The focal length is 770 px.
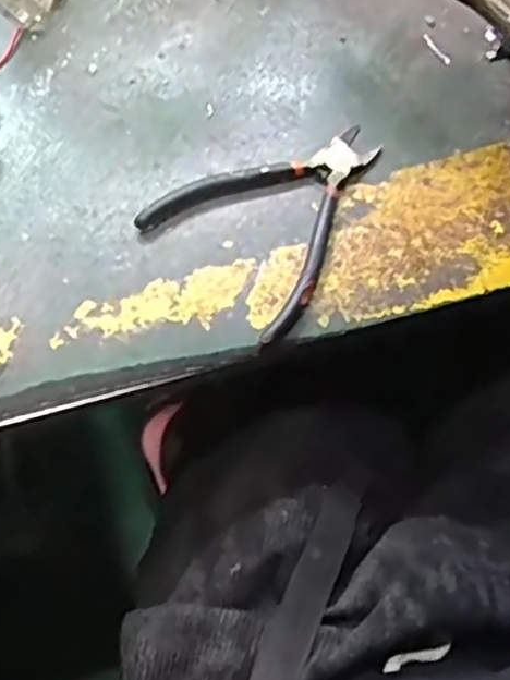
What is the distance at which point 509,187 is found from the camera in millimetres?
462

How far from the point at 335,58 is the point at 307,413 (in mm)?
230

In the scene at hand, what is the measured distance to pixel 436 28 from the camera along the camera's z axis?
1.636 ft

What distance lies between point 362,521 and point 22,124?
1.074ft

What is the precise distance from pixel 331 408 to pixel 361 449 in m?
0.035

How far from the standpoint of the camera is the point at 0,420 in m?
0.419

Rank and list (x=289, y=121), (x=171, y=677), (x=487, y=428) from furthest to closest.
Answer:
(x=487, y=428) > (x=289, y=121) > (x=171, y=677)

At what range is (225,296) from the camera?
0.442m

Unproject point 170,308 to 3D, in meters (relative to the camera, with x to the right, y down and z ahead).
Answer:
(-0.048, -0.018, 0.438)

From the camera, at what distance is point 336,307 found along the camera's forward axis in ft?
1.439

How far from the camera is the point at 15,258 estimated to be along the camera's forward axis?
0.447 m

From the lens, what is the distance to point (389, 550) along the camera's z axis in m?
0.469

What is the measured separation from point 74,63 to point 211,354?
0.214m

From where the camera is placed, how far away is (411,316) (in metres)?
0.441

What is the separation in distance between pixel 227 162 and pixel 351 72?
4.08 inches

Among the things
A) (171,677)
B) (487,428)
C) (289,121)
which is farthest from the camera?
(487,428)

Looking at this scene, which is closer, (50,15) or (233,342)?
(233,342)

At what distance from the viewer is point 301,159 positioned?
46.4 cm

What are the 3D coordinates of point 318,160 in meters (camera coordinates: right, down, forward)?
(0.038, -0.108, 0.460)

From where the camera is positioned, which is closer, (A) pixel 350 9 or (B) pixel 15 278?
(B) pixel 15 278

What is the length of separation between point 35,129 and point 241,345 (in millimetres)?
191

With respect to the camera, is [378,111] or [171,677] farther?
[378,111]

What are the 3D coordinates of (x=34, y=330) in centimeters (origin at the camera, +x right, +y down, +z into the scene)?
(-12.5, -0.5, 43.5)
